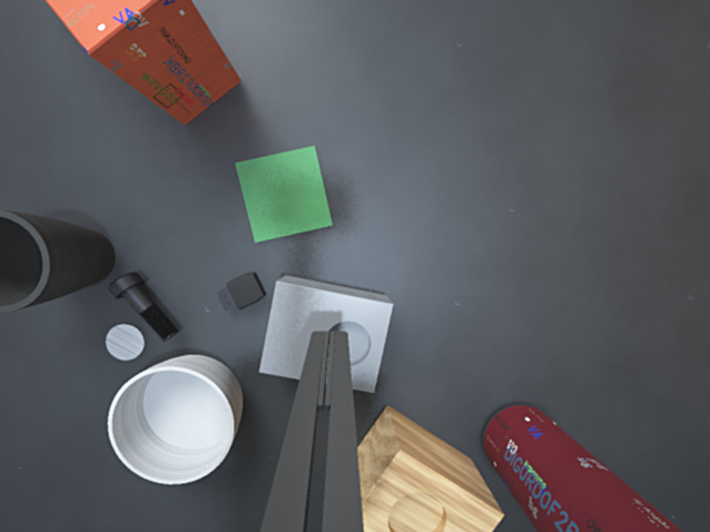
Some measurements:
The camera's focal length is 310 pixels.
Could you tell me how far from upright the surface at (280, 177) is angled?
90°.
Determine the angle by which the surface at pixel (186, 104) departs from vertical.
0°.
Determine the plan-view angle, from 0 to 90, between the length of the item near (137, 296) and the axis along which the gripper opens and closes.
51°.
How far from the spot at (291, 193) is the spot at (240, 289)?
7.2cm.
